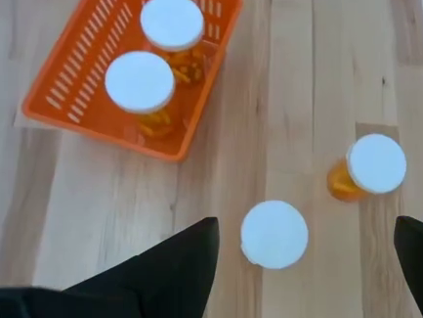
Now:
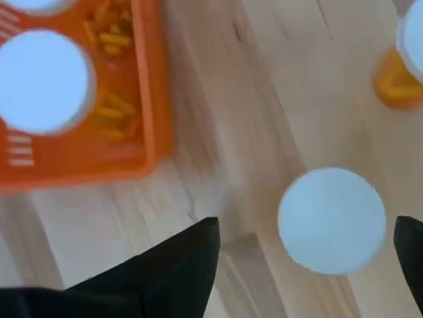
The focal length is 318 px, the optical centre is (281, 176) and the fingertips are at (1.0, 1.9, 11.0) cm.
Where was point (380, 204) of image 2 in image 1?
[307, 237]
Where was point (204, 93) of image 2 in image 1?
[220, 134]
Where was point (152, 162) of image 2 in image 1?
[181, 156]
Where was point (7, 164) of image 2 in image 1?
[66, 114]
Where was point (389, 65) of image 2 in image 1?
[339, 167]
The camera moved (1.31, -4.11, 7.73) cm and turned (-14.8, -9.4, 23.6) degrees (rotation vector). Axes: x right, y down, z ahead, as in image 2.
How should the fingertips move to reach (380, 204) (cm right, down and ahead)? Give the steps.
In image 1: (307, 237)
Lens distortion: small
Without the rotation = (307, 237) rotated by (14.8, 9.4, -23.6) degrees = (365, 130)
Disparity in y = 130 - 204 = -74 px
Pixels from centre = 130 - 176 = -46 px
Depth = (focal length · move down - pixels from centre · move ahead) / disparity = (318 · (-4.11) - (-46) · 7.73) / (-74) = (-1306.98 - (-355.58)) / (-74) = -951.4 / (-74) = 12.9 cm
Right of the camera = (x - centre x) · depth / focal length = (380 - 281) · 12.9 / 318 = 4.0 cm
Down from the camera = (y - centre y) · depth / focal length = (204 - 176) · 12.9 / 318 = 1.1 cm
Offset = (right, down, depth) - fingertips = (4.0, 1.1, 12.9) - (1.0, 1.9, 11.0) = (3.0, -0.8, 1.9) cm
If I closed now, would that point be between the fingertips? no
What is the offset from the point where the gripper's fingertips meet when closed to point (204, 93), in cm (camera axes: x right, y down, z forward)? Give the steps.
In image 1: (220, 134)
Lens distortion: small
Without the rotation = (220, 134) rotated by (14.8, 9.4, -23.6) degrees = (240, 69)
Disparity in x = 240 - 204 = 36 px
Pixels from centre = 240 - 281 = -41 px
Depth = (focal length · move right - pixels from centre · move ahead) / disparity = (318 · 1.31 - (-41) · 7.73) / 36 = (416.58 - (-316.93)) / 36 = 733.51 / 36 = 20.4 cm
Right of the camera = (x - centre x) · depth / focal length = (204 - 281) · 20.4 / 318 = -4.9 cm
Down from the camera = (y - centre y) · depth / focal length = (93 - 176) · 20.4 / 318 = -5.3 cm
Offset = (right, down, depth) - fingertips = (-4.9, -5.3, 20.4) - (1.0, 1.9, 11.0) = (-5.9, -7.2, 9.4) cm
If I closed now, would that point be between the fingertips? no
